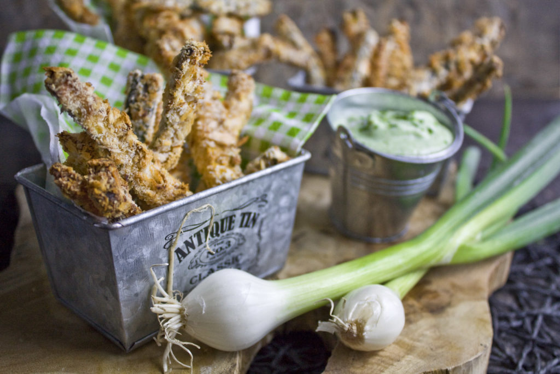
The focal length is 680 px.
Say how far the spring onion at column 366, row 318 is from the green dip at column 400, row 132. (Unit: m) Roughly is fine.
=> 0.14
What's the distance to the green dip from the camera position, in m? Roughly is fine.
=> 0.44
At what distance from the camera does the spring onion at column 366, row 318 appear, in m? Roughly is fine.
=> 0.35
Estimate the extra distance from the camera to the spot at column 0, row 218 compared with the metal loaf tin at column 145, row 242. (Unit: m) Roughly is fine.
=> 0.13
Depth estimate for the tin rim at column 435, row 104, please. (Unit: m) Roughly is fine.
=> 0.48
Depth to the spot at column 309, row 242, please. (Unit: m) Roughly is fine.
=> 0.46
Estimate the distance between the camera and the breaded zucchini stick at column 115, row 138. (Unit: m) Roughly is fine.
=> 0.32
